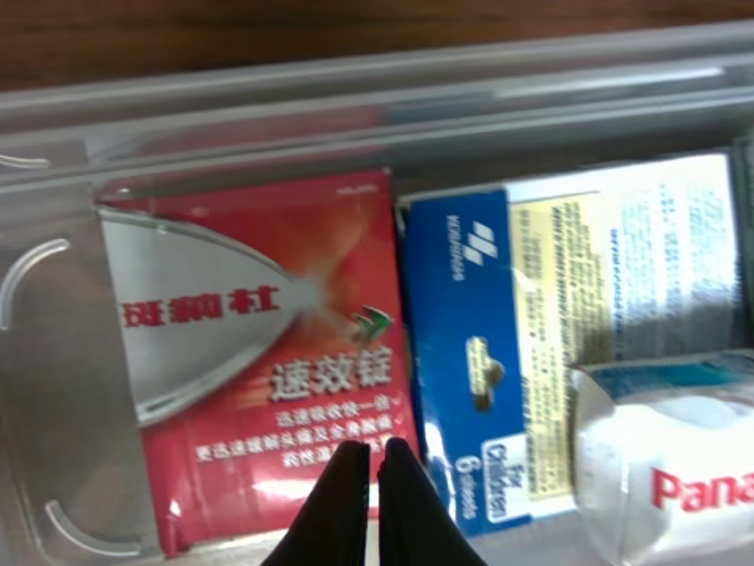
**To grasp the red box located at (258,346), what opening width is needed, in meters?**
0.063

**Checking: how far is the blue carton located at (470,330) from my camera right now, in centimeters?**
13.1

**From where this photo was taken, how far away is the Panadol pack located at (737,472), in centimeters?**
12.5

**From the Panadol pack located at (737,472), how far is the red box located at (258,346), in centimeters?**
12.2

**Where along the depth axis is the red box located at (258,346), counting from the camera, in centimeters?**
11.7

